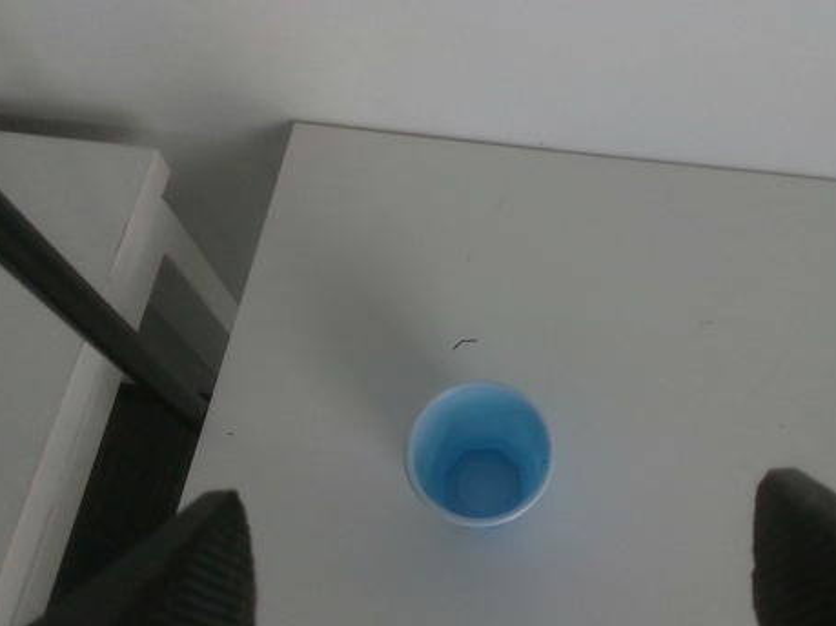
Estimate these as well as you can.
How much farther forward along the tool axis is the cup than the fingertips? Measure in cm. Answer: 31.1
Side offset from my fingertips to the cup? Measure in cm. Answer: left by 0.8
